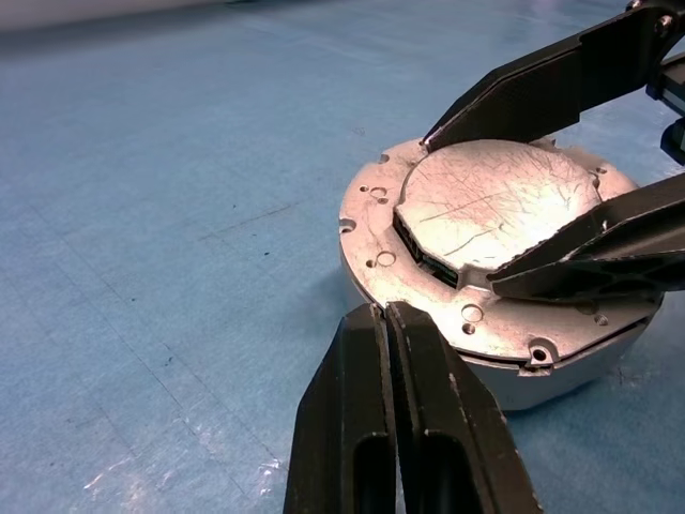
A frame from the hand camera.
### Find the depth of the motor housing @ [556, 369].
Its depth is about 10.2 centimetres.

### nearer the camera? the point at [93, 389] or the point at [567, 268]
That's the point at [567, 268].

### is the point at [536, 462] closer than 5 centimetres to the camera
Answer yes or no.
no

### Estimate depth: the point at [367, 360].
Close to 7.4 centimetres.

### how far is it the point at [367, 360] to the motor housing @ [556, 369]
About 5.5 centimetres, straight-line.

